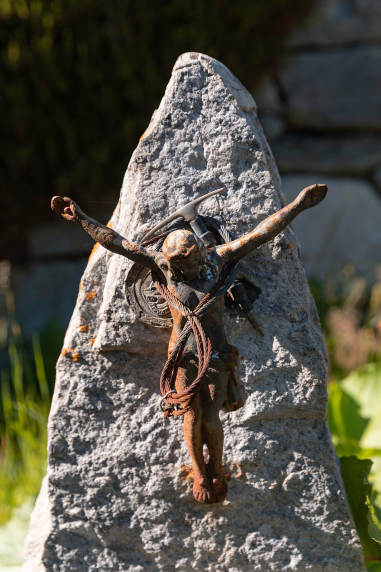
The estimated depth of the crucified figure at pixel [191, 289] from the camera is 58.0cm.
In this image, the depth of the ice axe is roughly 60.2cm.
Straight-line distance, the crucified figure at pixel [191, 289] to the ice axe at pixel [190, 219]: 5.7cm.
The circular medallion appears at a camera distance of 62.6cm.
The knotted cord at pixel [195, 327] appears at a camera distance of 56.5cm.
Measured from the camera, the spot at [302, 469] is 64.7cm away.
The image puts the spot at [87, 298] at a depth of 64.6cm.
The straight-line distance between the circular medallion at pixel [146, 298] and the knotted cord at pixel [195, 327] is 7.4cm.
